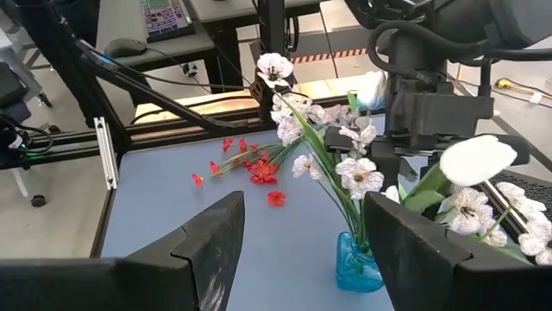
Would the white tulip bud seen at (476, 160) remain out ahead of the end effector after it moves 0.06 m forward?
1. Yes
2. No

1.

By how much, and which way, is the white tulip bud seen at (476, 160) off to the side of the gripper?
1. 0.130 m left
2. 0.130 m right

2.

